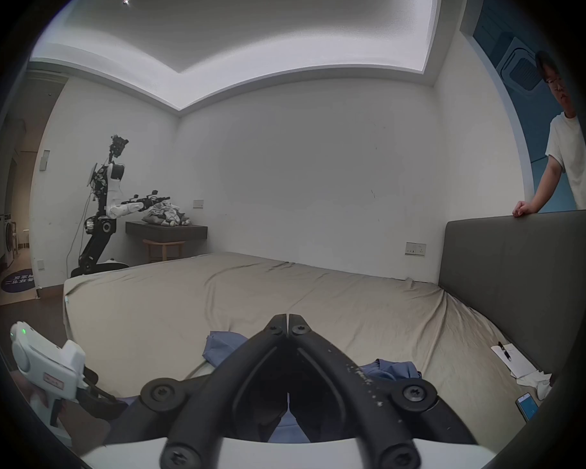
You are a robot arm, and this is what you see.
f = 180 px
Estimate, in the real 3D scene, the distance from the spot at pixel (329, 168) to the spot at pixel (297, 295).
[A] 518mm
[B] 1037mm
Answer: B
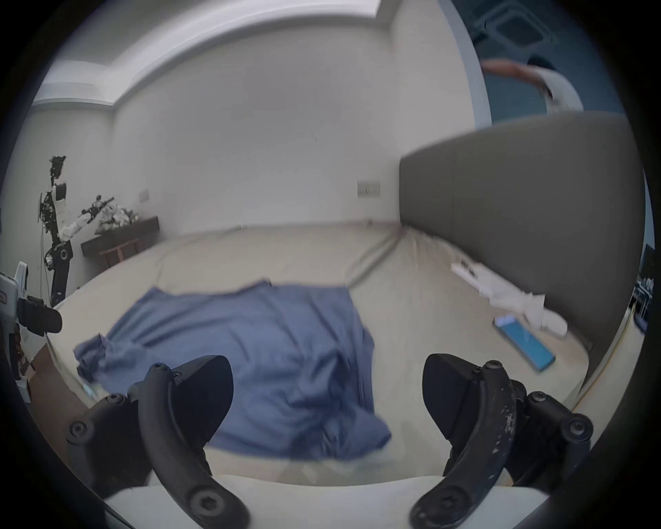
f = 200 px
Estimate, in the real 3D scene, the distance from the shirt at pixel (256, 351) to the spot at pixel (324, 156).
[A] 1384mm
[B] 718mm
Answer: A
